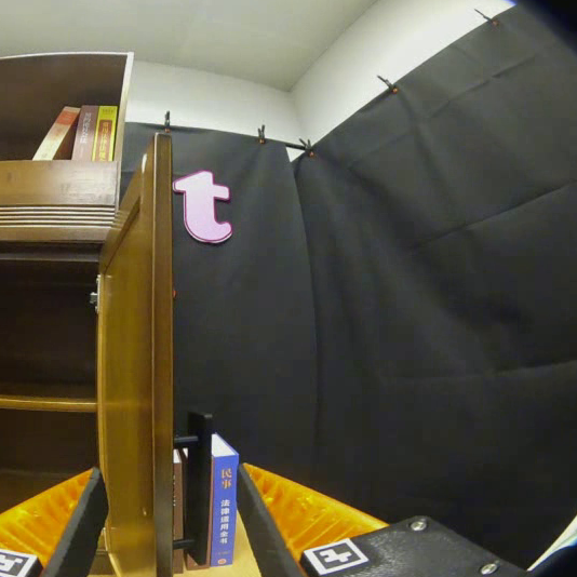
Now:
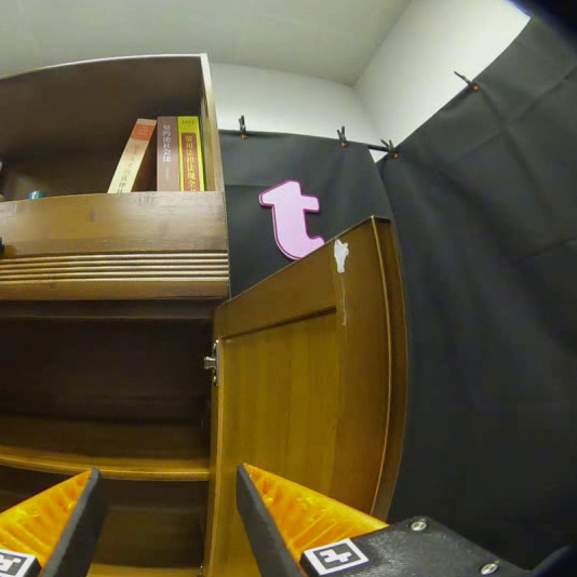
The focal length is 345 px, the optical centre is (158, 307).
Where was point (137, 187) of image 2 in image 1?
[54, 160]
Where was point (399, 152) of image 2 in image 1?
[315, 151]
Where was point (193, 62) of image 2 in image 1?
[121, 59]
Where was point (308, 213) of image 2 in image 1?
[218, 201]
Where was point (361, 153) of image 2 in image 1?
[277, 150]
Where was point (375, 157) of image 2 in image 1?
[292, 154]
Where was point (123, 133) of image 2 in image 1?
[50, 119]
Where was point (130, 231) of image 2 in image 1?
[39, 189]
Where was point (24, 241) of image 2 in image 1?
out of view
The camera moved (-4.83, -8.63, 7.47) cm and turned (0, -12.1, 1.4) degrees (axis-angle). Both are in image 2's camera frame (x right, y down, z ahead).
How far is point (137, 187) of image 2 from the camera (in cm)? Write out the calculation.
Same point in image 1: (54, 160)
Lens distortion: too large to triangulate
Depth ≈ 62.1 cm
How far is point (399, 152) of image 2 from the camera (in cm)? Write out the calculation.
Same point in image 1: (315, 151)
Lens distortion: too large to triangulate
Depth ≈ 92.6 cm
